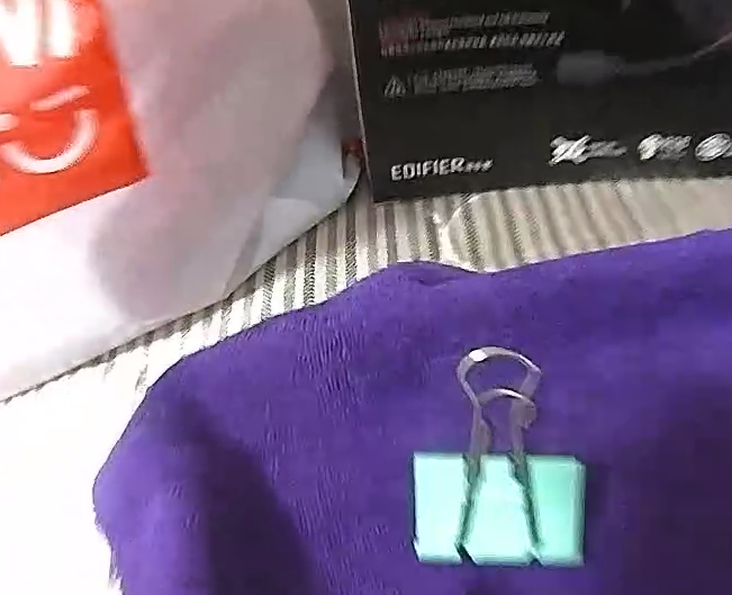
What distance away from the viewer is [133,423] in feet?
0.59

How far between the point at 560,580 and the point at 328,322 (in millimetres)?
94

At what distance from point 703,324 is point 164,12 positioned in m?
0.18

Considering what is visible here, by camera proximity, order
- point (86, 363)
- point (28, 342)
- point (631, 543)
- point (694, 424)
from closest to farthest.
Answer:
point (631, 543) → point (694, 424) → point (28, 342) → point (86, 363)

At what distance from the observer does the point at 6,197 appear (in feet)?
0.57

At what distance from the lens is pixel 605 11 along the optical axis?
0.748ft

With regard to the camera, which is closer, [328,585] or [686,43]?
[328,585]

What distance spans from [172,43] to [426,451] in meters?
0.13

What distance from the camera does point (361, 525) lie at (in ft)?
0.59

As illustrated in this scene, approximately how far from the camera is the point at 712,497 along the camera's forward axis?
16.5cm

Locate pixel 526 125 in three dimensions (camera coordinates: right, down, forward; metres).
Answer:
(0.060, -0.070, 0.263)

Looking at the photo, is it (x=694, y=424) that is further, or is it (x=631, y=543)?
(x=694, y=424)

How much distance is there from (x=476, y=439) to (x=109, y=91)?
13.5 cm

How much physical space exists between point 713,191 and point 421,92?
13.3 cm

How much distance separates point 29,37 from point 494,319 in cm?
14.7

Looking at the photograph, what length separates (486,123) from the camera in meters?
0.26

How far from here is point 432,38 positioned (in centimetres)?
23.8

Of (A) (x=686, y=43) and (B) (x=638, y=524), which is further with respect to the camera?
(A) (x=686, y=43)

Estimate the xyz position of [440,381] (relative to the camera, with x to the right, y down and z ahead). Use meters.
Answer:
(0.021, 0.024, 0.196)

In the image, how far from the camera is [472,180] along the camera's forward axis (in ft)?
0.93

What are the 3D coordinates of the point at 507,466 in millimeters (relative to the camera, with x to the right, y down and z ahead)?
(34, 41, 161)

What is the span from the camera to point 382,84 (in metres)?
0.25

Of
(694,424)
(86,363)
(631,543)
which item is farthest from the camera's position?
(86,363)
